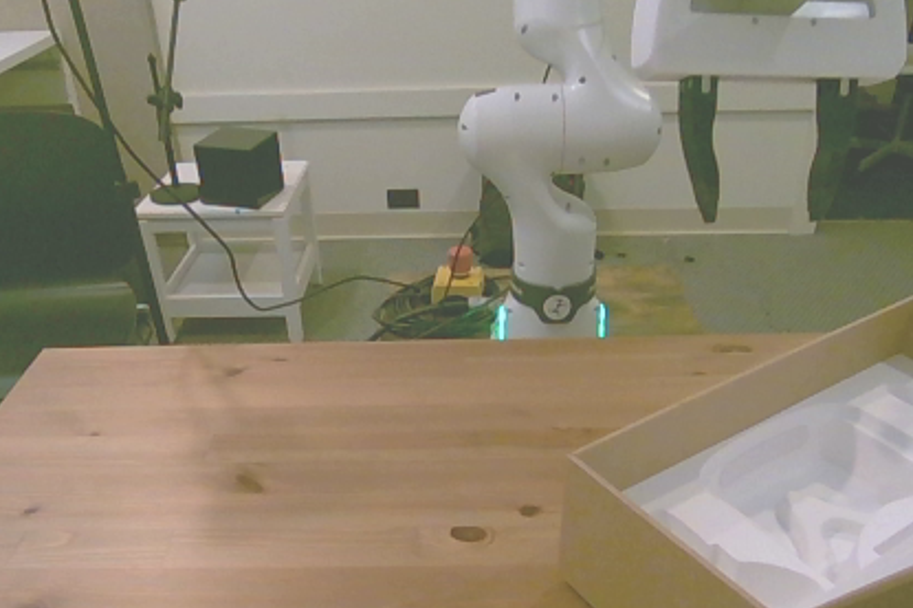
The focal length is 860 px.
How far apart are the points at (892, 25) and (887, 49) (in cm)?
1.6
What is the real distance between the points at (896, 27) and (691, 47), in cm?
15.5
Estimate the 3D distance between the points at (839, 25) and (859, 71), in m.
0.036
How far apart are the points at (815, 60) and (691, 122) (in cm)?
9.3
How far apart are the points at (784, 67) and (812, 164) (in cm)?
7.8
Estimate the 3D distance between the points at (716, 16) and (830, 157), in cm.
13.5
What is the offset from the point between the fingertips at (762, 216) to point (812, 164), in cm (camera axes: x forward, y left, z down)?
0.1, -3.8, -3.9
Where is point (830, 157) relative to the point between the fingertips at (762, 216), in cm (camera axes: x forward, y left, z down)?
-1.1, -4.6, -4.1
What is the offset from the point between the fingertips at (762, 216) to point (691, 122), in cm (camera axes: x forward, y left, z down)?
-2.3, 5.9, -6.3
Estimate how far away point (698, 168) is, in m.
0.624
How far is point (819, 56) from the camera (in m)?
0.608
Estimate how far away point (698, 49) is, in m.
0.593
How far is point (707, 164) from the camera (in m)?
0.616
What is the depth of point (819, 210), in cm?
63.8
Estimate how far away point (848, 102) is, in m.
0.625
